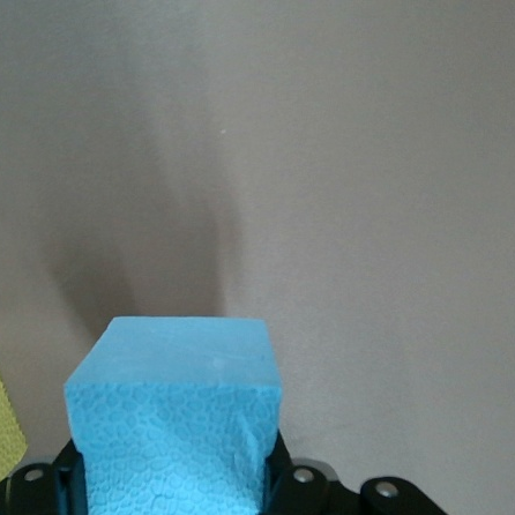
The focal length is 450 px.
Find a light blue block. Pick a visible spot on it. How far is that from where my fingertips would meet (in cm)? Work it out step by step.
Where the fingertips would meet: at (181, 451), depth ~ 16.4 cm
Light blue block: at (173, 397), depth ~ 11.8 cm
Forward = object depth - fingertip depth = 11.8 - 16.4 = -4.6 cm
Right of the fingertips ~ 0.1 cm
Down from the fingertips ~ -3.2 cm
Straight-line distance = sqrt(forward**2 + right**2 + down**2) = sqrt((-4.6)**2 + 0.1**2 + (-3.2)**2) = 5.6 cm
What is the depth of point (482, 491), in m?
0.259
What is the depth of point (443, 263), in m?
0.226
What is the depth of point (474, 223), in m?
0.223
